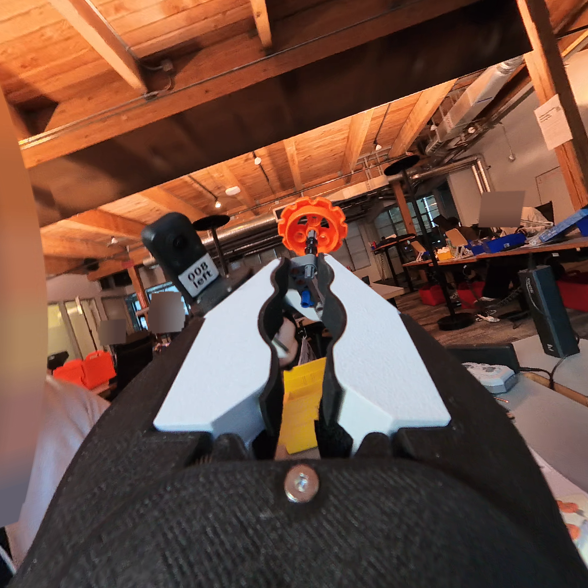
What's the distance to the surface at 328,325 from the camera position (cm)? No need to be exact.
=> Approximately 11 cm.
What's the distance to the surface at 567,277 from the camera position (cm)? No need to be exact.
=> Approximately 256 cm.
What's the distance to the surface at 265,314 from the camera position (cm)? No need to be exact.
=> Approximately 10 cm.
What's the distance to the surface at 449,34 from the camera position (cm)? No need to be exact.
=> Approximately 250 cm.
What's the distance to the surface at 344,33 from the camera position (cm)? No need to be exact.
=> Approximately 261 cm.
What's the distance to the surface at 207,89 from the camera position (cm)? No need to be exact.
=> Approximately 277 cm.
